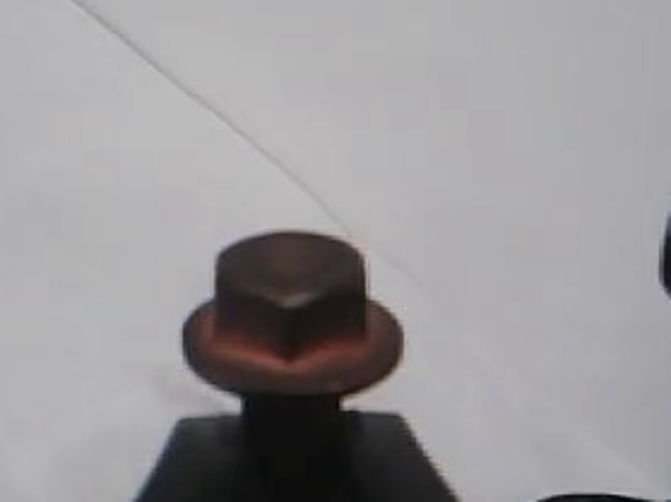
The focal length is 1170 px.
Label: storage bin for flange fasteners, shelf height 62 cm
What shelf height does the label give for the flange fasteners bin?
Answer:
62 cm
Please tell me the depth of the copper-coloured bolt located at column 292, row 320 as seen from the camera. Answer in a sentence.
Answer:
Along the camera's viewing axis, the copper-coloured bolt located at column 292, row 320 is 10.9cm out.
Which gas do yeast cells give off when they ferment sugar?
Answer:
Carbon dioxide
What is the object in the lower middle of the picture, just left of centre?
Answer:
A flanged hex bolt
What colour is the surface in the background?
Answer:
The background surface is light grey.
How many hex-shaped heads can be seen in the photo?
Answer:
There is one hex-shaped head.
Which of pixel column 626, row 3 and pixel column 352, row 164 is the camera farther from? Answer in a sentence.
Answer:
Between pixel column 626, row 3 and pixel column 352, row 164, the greater distance from the camera belongs to pixel column 352, row 164.
What's the z-distance of pixel column 80, row 51 from the camera? Answer in a sentence.
Answer:
Seen from the camera, pixel column 80, row 51 lies at a depth of 78.8cm.
